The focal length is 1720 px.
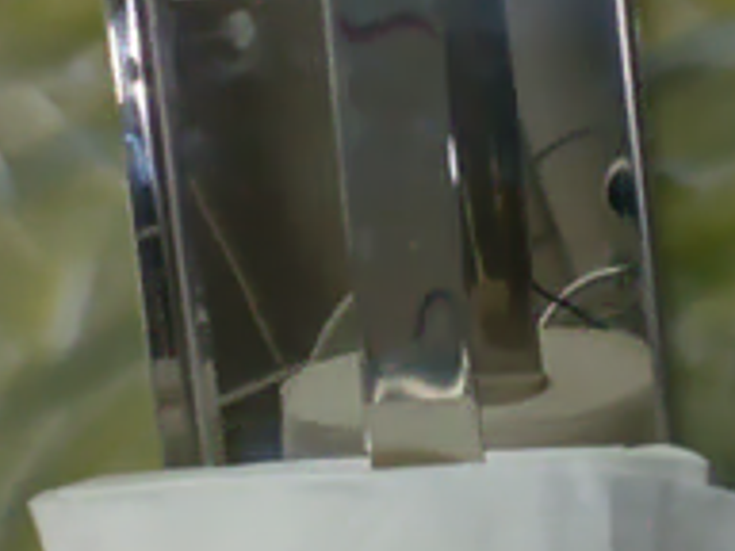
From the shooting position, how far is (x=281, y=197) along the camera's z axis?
0.346 metres

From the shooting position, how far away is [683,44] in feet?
1.129

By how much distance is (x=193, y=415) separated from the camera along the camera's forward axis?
35.0 cm

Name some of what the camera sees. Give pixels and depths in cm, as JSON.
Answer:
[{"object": "holder", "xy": [239, 166], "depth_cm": 34.6}]

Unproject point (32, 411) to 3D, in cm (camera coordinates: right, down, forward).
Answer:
(-6.8, 2.8, 35.4)

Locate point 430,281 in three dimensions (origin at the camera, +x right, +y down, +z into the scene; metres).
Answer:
(0.010, 0.001, 0.264)

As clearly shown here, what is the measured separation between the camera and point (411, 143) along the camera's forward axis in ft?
0.873

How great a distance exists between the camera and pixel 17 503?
1.165 feet

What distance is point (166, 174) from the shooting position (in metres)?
0.349

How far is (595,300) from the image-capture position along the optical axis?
34.0 cm

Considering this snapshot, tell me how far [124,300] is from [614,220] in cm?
10.0

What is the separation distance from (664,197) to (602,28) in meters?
0.036

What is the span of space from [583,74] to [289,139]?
0.196 ft

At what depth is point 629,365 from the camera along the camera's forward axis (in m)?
0.338

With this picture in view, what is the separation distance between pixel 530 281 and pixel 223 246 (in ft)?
0.203
